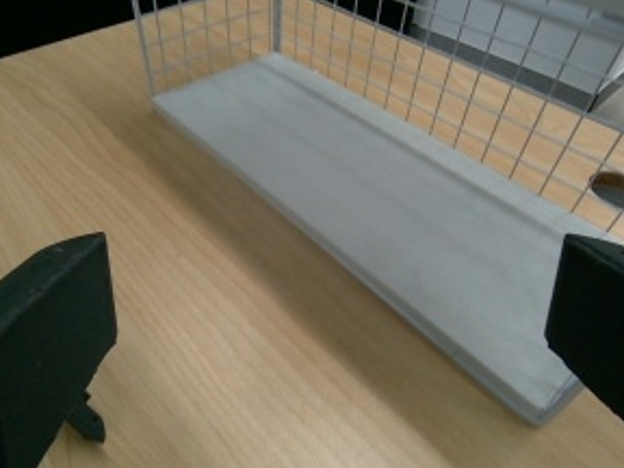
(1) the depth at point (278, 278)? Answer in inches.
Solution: Point (278, 278) sits about 12.2 inches away.
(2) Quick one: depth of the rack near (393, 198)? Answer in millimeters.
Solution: The depth is 348 millimeters.
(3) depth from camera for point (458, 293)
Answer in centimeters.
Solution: I'd estimate 29.1 centimeters.
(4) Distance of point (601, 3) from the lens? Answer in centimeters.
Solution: 14.2 centimeters or so.
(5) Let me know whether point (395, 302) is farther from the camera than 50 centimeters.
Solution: No
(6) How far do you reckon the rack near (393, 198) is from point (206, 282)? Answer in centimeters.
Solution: Straight line: 14.7 centimeters.
